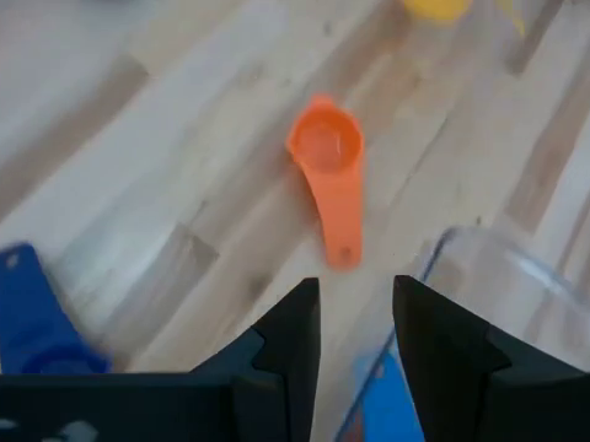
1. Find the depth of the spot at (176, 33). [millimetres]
348 mm.
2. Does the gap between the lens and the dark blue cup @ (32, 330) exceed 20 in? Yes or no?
No.
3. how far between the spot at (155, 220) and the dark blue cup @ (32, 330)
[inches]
4.0 in.
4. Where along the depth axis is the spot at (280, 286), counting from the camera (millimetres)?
308 mm.
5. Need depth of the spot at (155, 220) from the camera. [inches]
11.9 in.
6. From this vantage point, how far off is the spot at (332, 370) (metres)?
0.299 m.
